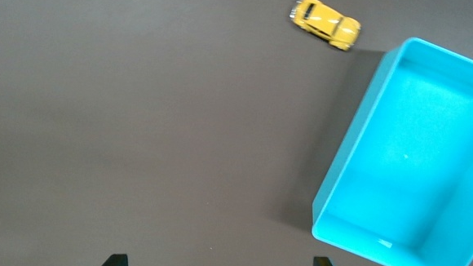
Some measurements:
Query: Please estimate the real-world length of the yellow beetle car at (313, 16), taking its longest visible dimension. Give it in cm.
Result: roughly 11.1 centimeters
